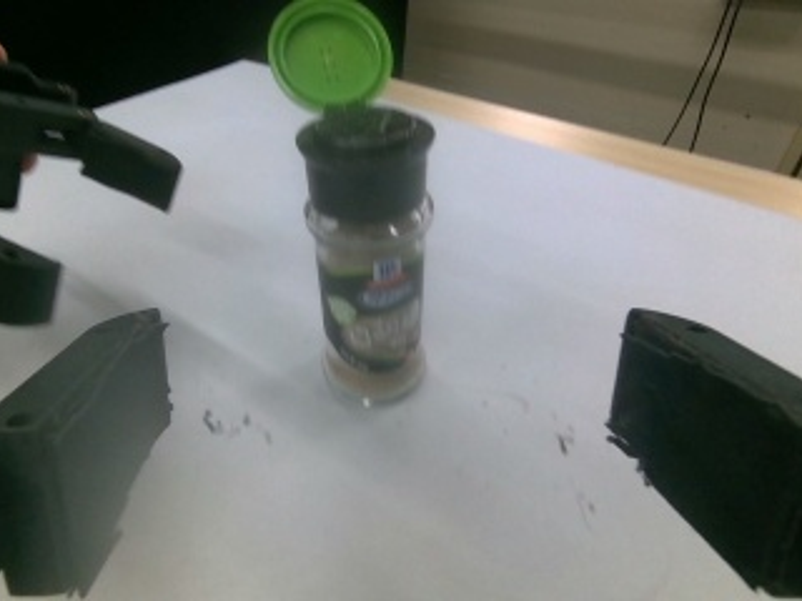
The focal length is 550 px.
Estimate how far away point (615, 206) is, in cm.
32.1
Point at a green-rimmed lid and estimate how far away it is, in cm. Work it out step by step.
Location: (329, 43)
Edge pixels: (269, 55), (392, 55)
Span in pixels = 392 - 269 = 123 px
True span ≈ 4.2 cm
Distance from the camera = focal length · true span / span in pixels = 550 · 4.2 / 123 = 18.8 cm
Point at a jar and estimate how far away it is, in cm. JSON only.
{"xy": [367, 143], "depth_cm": 15.3}
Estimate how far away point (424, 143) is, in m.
0.159
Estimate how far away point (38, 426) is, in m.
0.061
